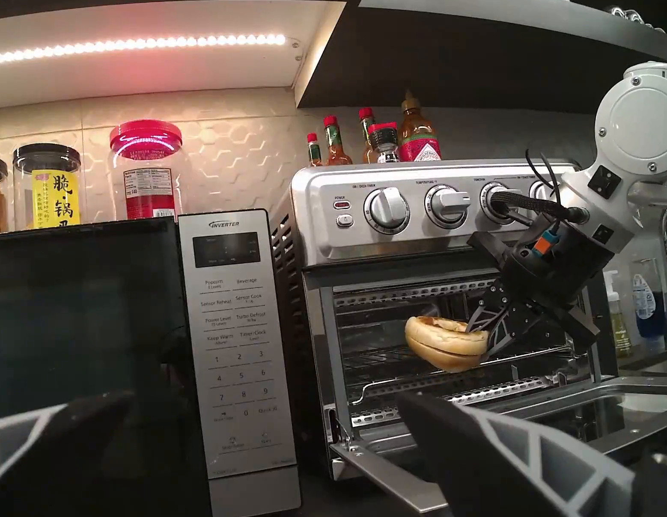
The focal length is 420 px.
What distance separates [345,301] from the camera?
17.33 inches

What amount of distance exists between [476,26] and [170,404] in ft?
2.315

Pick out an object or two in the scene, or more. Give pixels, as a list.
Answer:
- wire rack (437, 377)

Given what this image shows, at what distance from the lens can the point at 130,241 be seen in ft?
1.169

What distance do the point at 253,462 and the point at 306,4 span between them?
58.2cm

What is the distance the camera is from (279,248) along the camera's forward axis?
1.596 ft

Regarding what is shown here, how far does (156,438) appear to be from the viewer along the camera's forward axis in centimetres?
33.8

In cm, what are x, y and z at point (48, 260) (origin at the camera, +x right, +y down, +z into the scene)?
(-25.1, -0.1, 33.0)

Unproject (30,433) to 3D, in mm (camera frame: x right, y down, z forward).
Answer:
(-61, 35, 71)

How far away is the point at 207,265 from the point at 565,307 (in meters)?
0.318

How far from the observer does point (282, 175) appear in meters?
0.814

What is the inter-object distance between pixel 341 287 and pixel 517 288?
16.3 centimetres

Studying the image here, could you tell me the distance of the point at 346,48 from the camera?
2.233 ft

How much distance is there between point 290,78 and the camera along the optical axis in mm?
806

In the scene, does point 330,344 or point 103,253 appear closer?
point 103,253

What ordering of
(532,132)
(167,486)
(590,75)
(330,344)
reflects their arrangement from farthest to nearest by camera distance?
(532,132), (590,75), (330,344), (167,486)

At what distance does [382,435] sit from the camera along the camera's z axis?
42.1cm

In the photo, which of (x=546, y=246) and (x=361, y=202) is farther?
(x=361, y=202)
